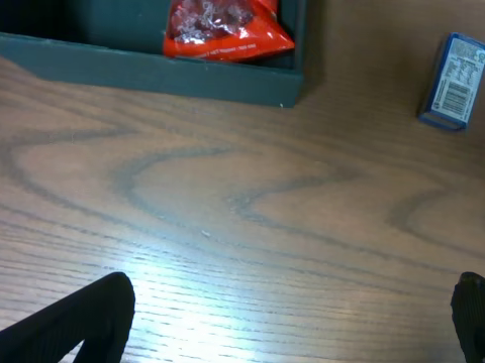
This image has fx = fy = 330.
the box at x=447, y=109 position wrt fingertips (cm; count right and up and forward as positive) = 13.0, 1.1, 20.5
